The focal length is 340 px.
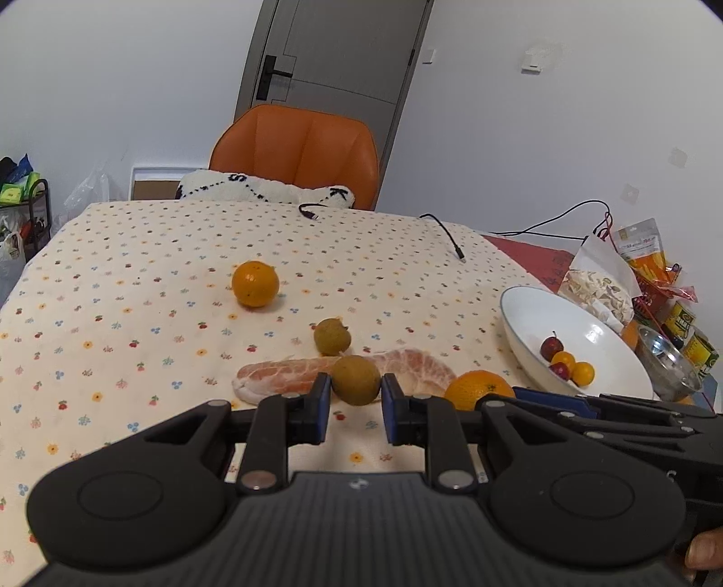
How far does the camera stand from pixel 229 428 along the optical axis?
0.292 feet

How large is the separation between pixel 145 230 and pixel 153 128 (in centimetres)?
134.6

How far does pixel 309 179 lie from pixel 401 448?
862 millimetres

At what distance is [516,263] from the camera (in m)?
0.581

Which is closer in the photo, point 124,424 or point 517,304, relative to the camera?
point 124,424

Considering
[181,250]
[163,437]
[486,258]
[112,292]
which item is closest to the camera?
[163,437]

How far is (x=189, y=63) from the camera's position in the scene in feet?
3.640

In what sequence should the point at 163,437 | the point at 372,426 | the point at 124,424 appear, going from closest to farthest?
the point at 163,437, the point at 124,424, the point at 372,426

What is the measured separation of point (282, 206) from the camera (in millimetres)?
509

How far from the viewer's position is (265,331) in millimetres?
249

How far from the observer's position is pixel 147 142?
4.066ft

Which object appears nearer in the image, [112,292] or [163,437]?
[163,437]

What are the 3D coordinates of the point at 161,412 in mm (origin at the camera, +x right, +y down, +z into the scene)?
(-113, 64, 162)

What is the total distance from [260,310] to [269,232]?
0.170 metres

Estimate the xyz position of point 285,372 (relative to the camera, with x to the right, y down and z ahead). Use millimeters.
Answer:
(-41, 41, 187)

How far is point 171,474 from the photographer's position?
0.181 ft

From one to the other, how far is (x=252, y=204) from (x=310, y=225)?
110 millimetres

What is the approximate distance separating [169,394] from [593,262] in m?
0.579

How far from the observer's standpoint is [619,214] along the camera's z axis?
726mm

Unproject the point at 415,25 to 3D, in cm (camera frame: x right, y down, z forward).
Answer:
(31.8, -152.6, 136.7)

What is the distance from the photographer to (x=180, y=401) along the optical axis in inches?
6.82

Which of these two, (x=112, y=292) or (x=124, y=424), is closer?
(x=124, y=424)

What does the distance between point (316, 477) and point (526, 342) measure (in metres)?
0.316
